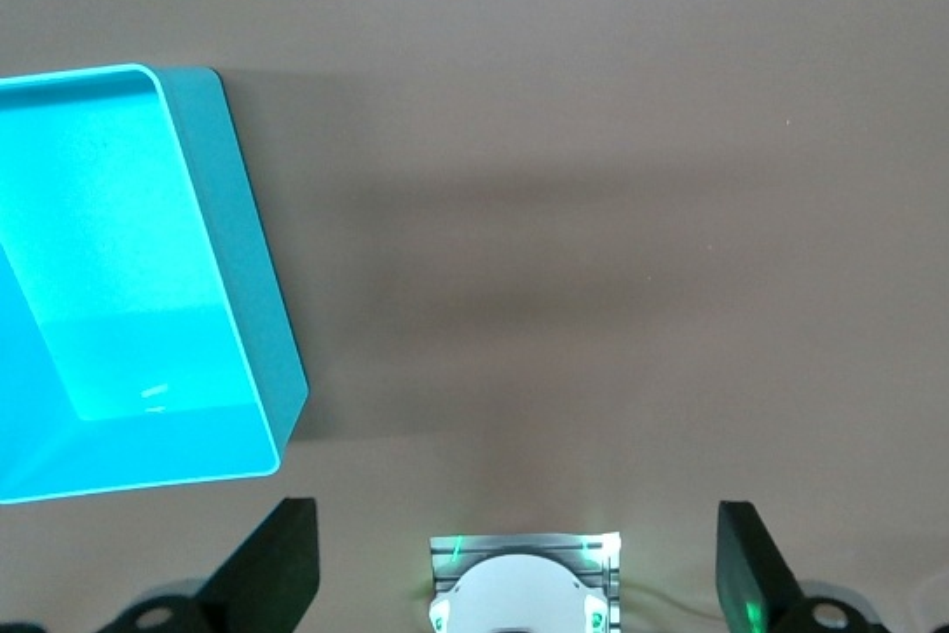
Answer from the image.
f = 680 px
> Find the left/right offset of the bin @ [262, 340] relative to the tips of the gripper.
22.9cm to the left.
> Please estimate how far the bin @ [262, 340] lies ahead of the gripper tips along its pointing axis.
Around 36.7cm.
